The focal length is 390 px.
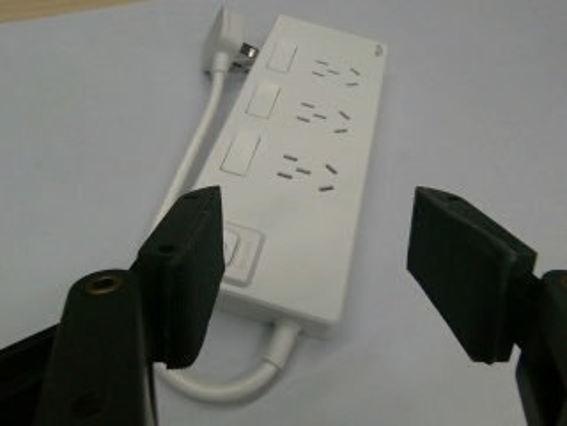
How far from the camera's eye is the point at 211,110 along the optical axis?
239 mm

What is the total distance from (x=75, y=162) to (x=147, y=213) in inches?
2.22

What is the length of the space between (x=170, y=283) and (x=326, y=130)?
0.17 metres

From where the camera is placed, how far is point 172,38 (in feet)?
0.96

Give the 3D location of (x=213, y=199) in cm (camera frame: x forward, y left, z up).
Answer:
(9.9, 1.8, 0.3)

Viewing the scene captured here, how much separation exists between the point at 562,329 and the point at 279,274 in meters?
0.13

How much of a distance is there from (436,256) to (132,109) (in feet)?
0.73

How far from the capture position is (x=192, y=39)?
29.4 centimetres

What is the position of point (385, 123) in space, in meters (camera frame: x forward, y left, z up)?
(0.268, -0.072, 0.063)

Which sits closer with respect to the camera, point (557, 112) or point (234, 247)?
point (234, 247)

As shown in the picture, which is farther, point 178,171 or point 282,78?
point 282,78

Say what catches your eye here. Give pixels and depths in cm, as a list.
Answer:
- white power strip (305, 167): 21.2 cm

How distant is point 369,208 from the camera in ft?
0.76

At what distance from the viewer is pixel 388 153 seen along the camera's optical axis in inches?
10.03

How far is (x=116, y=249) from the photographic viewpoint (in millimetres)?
200

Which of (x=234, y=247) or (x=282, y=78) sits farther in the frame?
(x=282, y=78)

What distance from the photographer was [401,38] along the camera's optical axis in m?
0.33

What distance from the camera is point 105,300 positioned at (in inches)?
2.68
